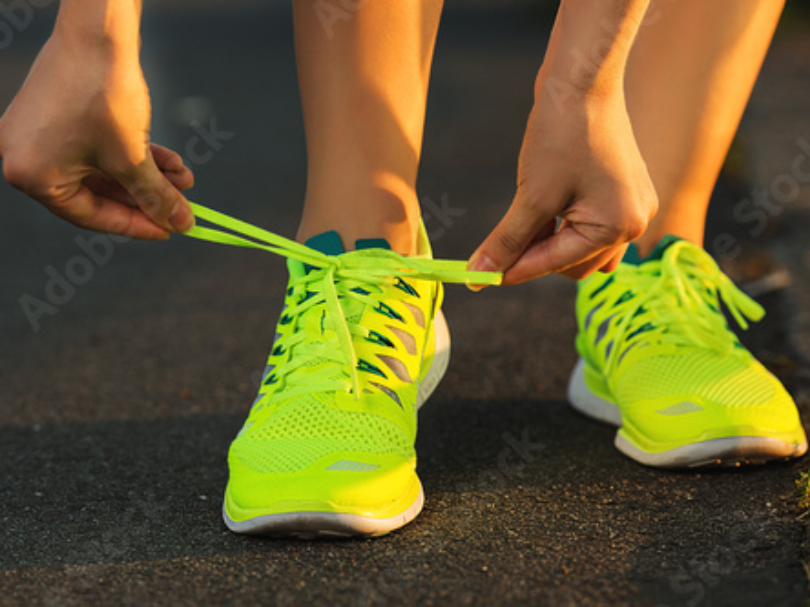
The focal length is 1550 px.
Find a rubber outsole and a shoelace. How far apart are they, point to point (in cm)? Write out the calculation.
Rubber outsole: at (683, 452), depth ≈ 83.0 cm
Shoelace: at (340, 268), depth ≈ 83.4 cm
Offset across the image ≈ 20.9 cm
Depth offset = 83.4 - 83.0 = 0.4 cm
Total distance = √(offset across the image² + depth offset²) = √(20.9² + 0.4²) = 20.9 cm
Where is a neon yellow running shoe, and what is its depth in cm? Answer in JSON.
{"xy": [340, 389], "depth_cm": 81.1}
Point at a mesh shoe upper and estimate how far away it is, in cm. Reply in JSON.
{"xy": [677, 352], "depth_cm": 87.4}
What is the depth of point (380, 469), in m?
0.78
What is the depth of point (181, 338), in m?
1.11
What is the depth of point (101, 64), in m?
0.70
